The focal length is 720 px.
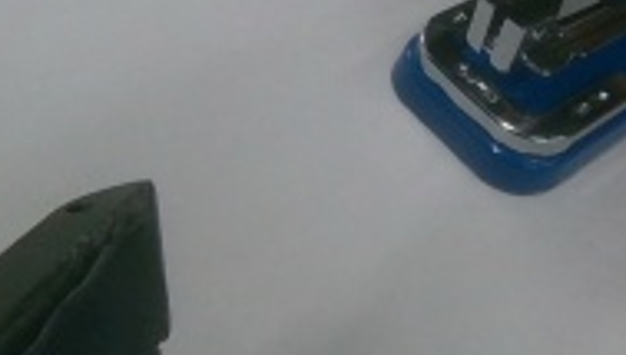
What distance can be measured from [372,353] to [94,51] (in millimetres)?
113

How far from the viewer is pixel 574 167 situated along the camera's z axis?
0.19 m

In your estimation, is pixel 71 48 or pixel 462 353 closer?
pixel 462 353

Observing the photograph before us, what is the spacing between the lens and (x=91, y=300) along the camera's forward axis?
77 mm

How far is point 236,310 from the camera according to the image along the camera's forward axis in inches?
6.34

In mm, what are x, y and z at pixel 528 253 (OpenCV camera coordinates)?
(54, 19, 174)

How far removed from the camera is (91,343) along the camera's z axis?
0.08m

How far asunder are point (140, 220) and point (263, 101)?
4.44 inches

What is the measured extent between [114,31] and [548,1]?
0.12 m

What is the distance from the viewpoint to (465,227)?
0.18 metres

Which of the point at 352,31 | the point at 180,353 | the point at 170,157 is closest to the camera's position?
the point at 180,353

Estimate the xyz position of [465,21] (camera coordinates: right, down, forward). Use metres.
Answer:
(0.042, -0.043, 0.193)

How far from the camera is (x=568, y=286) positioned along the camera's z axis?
0.17m

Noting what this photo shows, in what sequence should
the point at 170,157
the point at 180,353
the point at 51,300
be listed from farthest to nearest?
the point at 170,157 > the point at 180,353 > the point at 51,300

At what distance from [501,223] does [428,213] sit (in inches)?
0.74

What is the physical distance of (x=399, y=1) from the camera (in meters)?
0.23

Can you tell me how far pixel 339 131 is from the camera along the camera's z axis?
194 mm

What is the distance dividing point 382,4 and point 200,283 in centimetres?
11.0

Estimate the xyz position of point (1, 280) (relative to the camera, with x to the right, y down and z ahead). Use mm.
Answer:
(-30, 10, 74)

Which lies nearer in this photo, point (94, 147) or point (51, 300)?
point (51, 300)

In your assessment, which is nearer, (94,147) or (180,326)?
(180,326)

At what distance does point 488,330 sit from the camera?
161 mm
